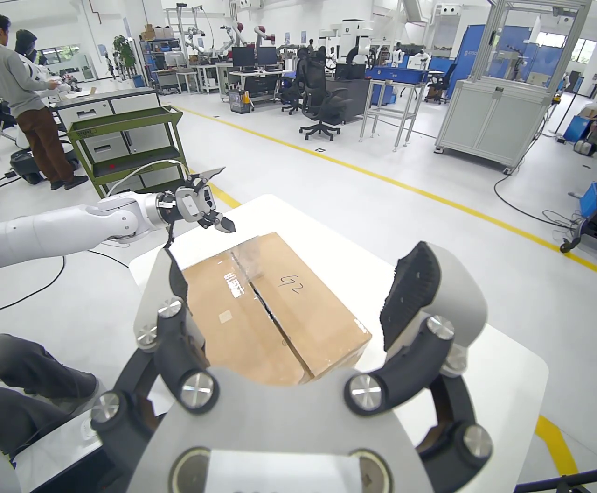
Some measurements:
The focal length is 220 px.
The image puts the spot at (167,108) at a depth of 161 centimeters.
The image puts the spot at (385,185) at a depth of 231 centimeters.
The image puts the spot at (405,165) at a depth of 268 centimeters.
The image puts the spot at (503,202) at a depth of 206 centimeters.
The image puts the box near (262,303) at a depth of 41 centimeters.
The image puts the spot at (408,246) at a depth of 162 centimeters.
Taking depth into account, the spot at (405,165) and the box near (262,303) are 291 centimeters apart.
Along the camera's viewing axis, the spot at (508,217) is 186 centimeters out.
